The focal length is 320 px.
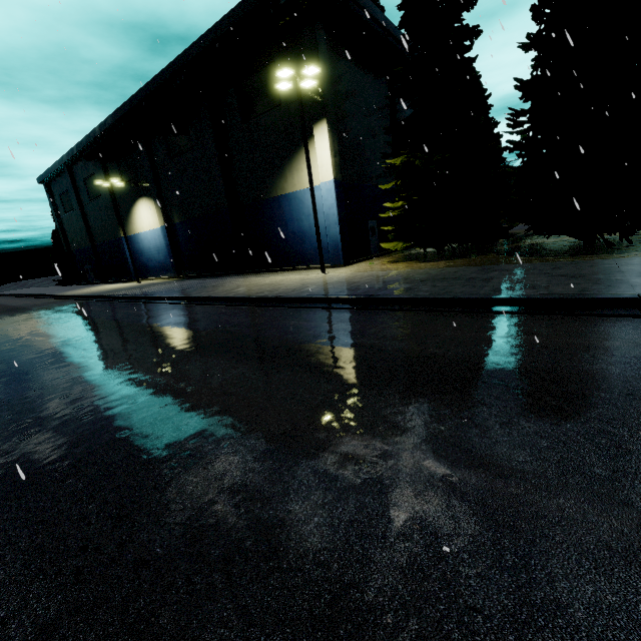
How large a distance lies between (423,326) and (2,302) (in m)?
45.1

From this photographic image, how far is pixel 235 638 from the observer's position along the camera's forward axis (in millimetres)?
1879

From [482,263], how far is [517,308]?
24.5ft

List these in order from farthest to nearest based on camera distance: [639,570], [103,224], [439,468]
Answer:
[103,224] → [439,468] → [639,570]

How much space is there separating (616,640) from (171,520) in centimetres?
304

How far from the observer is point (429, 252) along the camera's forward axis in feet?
70.8

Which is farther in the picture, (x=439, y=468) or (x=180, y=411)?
(x=180, y=411)

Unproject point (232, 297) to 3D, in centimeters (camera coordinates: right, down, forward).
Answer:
(-363, -93, 1329)

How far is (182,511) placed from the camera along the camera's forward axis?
2873 mm

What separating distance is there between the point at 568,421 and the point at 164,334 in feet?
31.9

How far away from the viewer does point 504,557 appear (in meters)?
2.11

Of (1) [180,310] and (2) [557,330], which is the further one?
(1) [180,310]

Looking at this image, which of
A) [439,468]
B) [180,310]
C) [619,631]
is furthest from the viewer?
[180,310]

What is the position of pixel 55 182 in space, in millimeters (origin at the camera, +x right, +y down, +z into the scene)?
(-37841, -19672, 45781)

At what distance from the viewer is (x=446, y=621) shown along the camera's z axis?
182 cm

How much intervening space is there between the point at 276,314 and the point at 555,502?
8460 mm

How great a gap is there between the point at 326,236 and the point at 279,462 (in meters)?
19.1

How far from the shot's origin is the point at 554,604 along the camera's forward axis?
1.82m

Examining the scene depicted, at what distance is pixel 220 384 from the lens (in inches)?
216

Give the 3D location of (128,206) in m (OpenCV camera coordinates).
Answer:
(-21.15, -12.54, 35.34)

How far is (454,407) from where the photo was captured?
3.86 meters

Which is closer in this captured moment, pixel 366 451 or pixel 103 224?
pixel 366 451

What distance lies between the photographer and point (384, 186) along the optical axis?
19.8 meters
